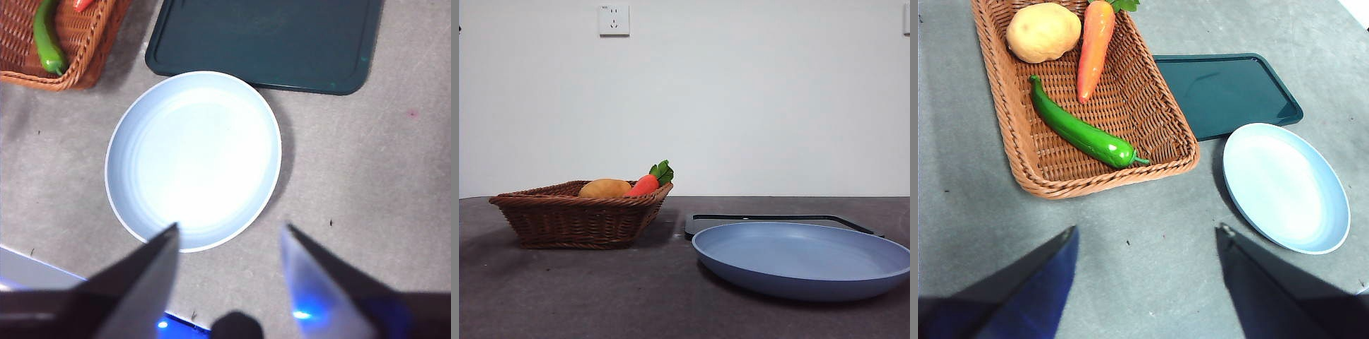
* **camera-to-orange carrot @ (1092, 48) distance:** 40.5cm.
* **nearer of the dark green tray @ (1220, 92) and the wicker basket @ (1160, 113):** The wicker basket.
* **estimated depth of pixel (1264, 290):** 9.0cm.
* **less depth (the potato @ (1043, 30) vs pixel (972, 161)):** Pixel (972, 161).
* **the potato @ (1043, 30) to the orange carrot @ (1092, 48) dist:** 6.1cm.
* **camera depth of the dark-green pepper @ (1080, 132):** 34.1cm.
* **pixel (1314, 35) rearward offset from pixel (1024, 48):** 36.3cm.
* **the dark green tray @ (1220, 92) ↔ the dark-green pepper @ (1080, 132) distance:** 26.3cm.
